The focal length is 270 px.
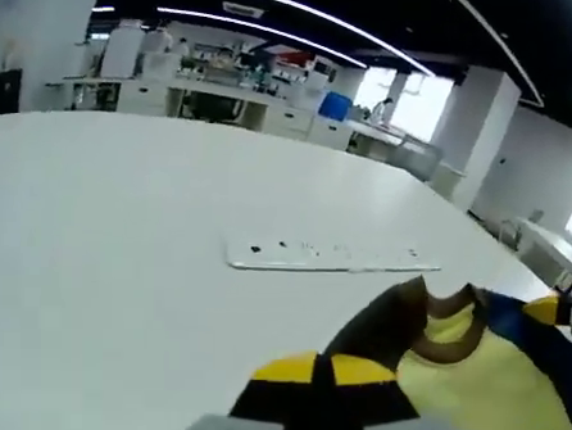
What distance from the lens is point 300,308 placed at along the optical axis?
21.5 centimetres

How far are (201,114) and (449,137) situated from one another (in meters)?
3.781

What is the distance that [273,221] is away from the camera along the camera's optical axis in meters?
0.334

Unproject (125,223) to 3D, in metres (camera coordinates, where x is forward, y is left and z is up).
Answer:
(0.247, 0.168, -0.005)

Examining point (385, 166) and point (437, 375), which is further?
point (385, 166)

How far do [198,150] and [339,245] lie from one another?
13.16 inches

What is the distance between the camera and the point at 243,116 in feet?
9.019

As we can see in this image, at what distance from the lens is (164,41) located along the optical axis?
3036 millimetres

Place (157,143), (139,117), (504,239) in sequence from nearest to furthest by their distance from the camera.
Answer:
(157,143), (139,117), (504,239)

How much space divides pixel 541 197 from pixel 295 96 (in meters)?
4.249

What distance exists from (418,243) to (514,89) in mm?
4880

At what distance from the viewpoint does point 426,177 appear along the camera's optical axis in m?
2.345

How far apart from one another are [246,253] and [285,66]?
6668 mm

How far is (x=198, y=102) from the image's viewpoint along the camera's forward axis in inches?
106.72

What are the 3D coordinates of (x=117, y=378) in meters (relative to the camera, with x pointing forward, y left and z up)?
(0.117, 0.105, -0.091)

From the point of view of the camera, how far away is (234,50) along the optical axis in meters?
5.695

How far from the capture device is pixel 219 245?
10.30 inches

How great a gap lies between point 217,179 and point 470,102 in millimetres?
4701

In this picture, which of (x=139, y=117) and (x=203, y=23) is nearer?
(x=139, y=117)

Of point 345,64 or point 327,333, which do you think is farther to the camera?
point 345,64

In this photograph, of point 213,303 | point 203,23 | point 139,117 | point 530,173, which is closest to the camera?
point 213,303

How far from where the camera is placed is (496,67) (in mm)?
2994

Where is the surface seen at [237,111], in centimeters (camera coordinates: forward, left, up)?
(295.2, 57.5, 120.1)
